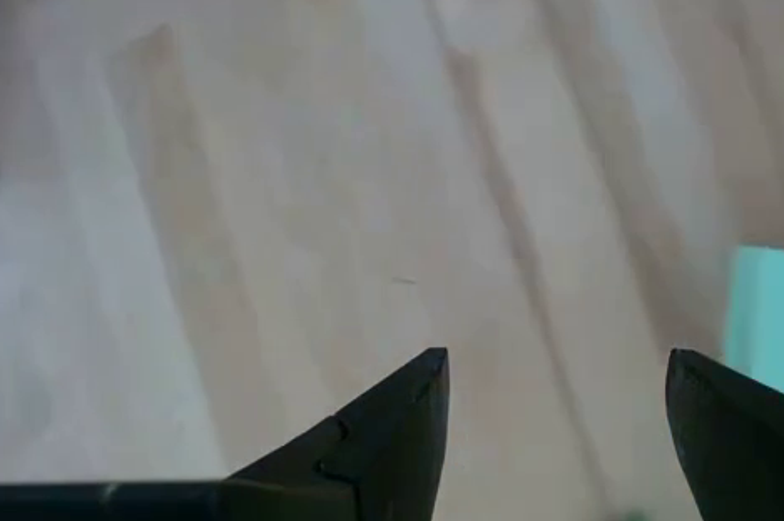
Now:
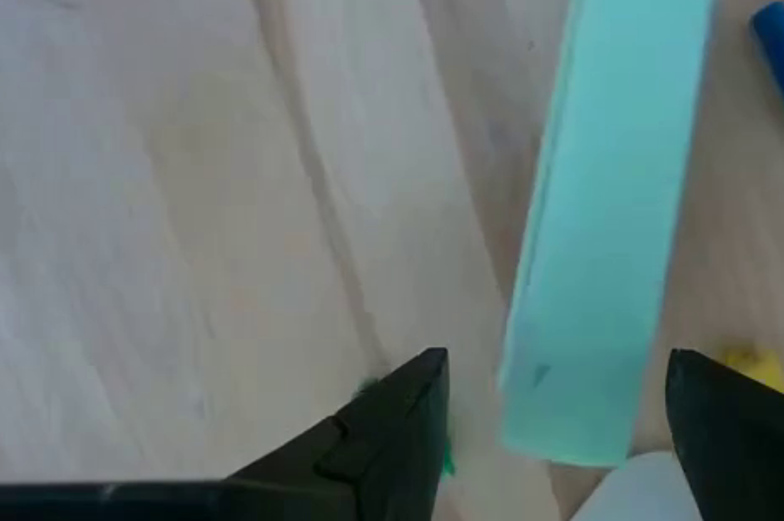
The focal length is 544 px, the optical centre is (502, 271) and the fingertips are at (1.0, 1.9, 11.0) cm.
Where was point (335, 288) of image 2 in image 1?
[577, 457]
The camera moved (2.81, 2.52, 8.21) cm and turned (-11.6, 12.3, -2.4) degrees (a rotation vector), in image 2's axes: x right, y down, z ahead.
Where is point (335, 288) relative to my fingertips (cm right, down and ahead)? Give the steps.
Same point in image 1: (577, 457)
Lens distortion: small
Without the rotation = (577, 457) rotated by (11.6, -12.3, 2.4) degrees = (453, 340)
Disparity in x = 453 − 335 = 118 px
Pixels from centre = 453 − 502 = -49 px
Depth = (focal length × move right − pixels from centre × move ahead) / disparity = (544 × 2.81 − (-49) × 8.21) / 118 = (1528.64 − (-402.29)) / 118 = 1930.93 / 118 = 16.4 cm
Right of the camera = (x − centre x) × depth / focal length = (335 − 502) × 16.4 / 544 = -5.0 cm
Down from the camera = (y − centre y) × depth / focal length = (288 − 271) × 16.4 / 544 = 0.5 cm
From the fingertips = (right, down, depth) − fingertips = (-5.0, 0.5, 16.4) − (1.0, 1.9, 11.0) = (-6.0, -1.4, 5.4) cm
Would the fingertips close on that exact spot? no
